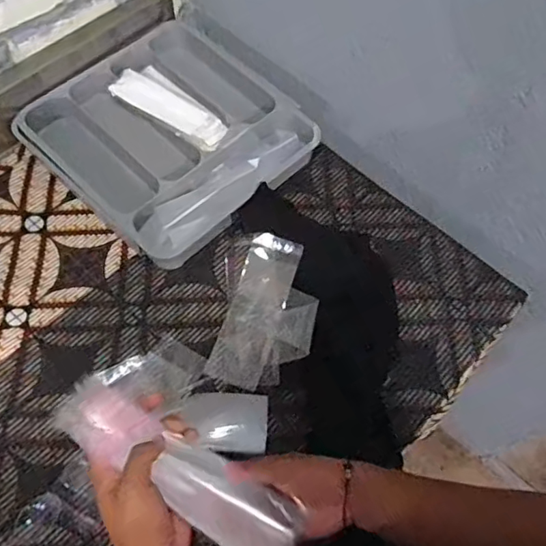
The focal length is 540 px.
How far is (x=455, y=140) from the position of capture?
0.768 meters

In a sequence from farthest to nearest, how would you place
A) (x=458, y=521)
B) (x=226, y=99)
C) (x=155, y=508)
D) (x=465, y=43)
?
(x=226, y=99)
(x=465, y=43)
(x=458, y=521)
(x=155, y=508)

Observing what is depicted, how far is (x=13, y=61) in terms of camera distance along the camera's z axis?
2.524 ft

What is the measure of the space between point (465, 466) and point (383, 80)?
107.4 cm

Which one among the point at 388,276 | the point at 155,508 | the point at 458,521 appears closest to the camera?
the point at 155,508

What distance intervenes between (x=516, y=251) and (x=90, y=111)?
2.259ft

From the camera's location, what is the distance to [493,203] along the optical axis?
0.797 meters

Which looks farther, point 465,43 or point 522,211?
point 522,211

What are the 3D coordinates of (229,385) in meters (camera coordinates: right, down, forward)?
(-0.054, 0.140, 0.669)

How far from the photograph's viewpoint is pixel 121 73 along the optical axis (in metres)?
0.834

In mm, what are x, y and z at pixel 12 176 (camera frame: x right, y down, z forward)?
(-384, -142, 793)

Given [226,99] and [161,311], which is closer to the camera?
[161,311]

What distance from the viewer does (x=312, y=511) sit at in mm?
522

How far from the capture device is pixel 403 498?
508 millimetres

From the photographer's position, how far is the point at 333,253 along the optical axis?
73.6 centimetres

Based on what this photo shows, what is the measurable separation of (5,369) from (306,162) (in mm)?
502

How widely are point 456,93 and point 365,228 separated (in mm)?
219

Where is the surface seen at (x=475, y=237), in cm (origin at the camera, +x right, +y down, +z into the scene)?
(32.3, -5.7, 86.1)

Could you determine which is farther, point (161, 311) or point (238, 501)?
point (161, 311)

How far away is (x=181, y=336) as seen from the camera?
702mm

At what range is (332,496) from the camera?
52.2 centimetres

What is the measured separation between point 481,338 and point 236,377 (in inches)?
13.07

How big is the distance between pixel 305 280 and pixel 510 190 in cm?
32.5
